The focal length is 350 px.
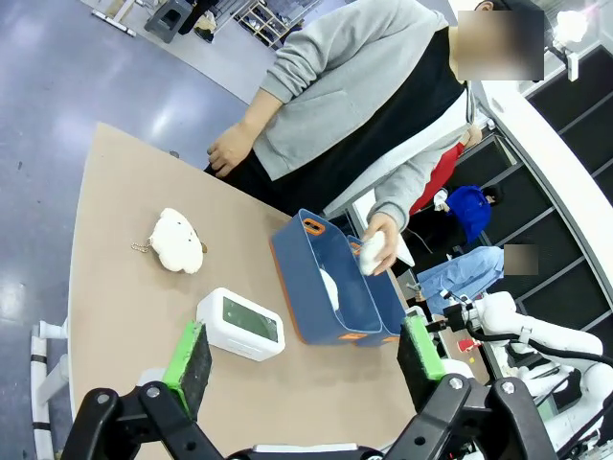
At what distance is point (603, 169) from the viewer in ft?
9.49

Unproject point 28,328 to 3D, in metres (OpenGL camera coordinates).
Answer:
(-0.886, -0.297, -0.825)

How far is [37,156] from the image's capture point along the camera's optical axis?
1.14m

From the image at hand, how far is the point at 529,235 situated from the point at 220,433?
4.04 m

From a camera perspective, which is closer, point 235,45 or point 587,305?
point 587,305

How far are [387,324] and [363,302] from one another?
0.20 metres

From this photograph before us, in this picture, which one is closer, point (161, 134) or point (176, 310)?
point (176, 310)

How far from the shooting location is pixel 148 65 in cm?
220.4

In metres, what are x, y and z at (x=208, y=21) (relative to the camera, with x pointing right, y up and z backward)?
(-0.999, 2.180, -2.988)

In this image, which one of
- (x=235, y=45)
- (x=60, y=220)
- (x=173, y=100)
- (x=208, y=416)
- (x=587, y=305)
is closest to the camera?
(x=208, y=416)

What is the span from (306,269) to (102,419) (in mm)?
587

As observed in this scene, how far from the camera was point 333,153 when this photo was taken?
78.8 centimetres

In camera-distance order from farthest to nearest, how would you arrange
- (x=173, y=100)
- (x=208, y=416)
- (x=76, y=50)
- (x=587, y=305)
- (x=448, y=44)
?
(x=587, y=305)
(x=173, y=100)
(x=76, y=50)
(x=448, y=44)
(x=208, y=416)

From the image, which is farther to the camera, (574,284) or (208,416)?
(574,284)

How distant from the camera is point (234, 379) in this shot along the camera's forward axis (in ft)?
1.51

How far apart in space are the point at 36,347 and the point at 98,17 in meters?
2.45

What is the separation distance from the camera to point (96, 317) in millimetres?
346

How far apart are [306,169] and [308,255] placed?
252mm

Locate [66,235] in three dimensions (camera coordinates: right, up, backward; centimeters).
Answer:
(-92.0, -0.1, -111.4)

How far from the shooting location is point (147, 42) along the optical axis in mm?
2339

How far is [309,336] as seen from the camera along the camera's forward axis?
0.63 m

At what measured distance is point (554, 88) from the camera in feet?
10.89

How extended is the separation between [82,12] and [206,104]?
131.0 cm
